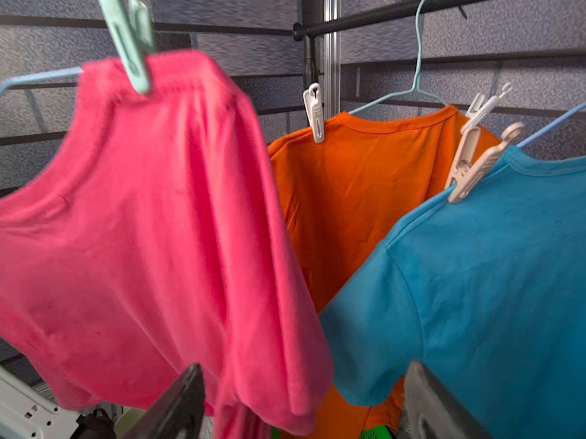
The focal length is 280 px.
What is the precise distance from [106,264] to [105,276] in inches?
0.60

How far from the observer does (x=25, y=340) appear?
311 millimetres

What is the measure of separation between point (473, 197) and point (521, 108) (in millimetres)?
412

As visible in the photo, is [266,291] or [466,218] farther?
[466,218]

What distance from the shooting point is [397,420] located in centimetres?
48.6

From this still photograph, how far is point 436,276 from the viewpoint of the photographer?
0.766ft

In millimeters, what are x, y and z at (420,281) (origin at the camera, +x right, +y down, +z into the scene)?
(109, 49, 233)

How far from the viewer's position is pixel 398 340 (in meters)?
0.25

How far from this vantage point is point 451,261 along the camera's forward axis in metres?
0.23

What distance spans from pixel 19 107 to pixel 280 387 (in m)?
0.66

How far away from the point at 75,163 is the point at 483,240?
1.045 ft

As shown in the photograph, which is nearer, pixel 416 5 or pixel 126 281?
pixel 126 281

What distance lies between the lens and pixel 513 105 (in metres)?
0.50

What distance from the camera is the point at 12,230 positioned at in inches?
9.37

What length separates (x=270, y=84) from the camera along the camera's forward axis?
2.469 feet

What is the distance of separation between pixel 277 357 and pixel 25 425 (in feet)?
1.64

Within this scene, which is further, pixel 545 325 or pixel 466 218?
pixel 545 325

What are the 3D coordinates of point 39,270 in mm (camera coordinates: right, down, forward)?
(-227, 43, 259)

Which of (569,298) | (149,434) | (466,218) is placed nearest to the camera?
(149,434)

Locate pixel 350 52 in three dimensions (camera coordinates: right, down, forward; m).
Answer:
(0.160, -0.430, 0.765)

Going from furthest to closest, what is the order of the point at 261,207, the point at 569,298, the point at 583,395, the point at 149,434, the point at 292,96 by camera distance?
the point at 292,96 → the point at 583,395 → the point at 569,298 → the point at 261,207 → the point at 149,434

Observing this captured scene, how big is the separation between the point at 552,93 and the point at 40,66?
2.915ft

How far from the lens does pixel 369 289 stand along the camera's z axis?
24.2 centimetres
